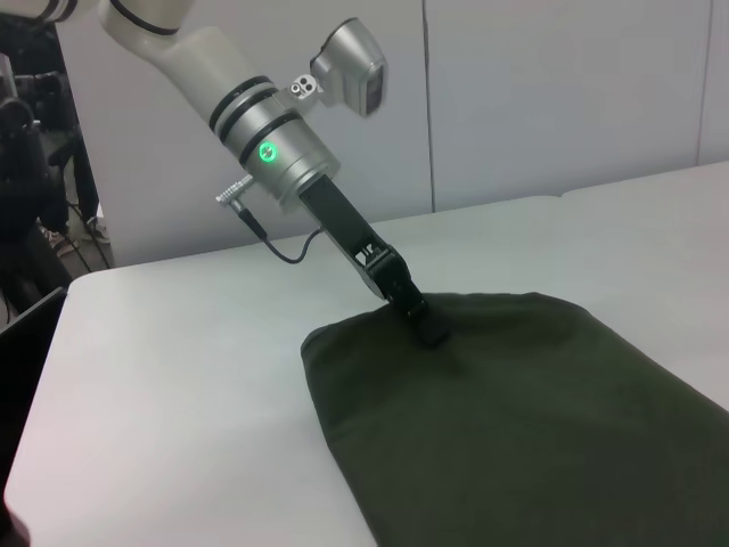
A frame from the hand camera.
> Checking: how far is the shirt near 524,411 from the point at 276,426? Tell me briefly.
0.172 m
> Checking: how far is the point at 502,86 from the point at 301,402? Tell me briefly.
0.512 m
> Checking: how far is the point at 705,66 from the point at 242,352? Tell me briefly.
0.712 m
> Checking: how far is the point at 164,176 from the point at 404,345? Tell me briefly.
0.405 m
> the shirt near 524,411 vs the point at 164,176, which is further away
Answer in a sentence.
The point at 164,176 is the more distant one.
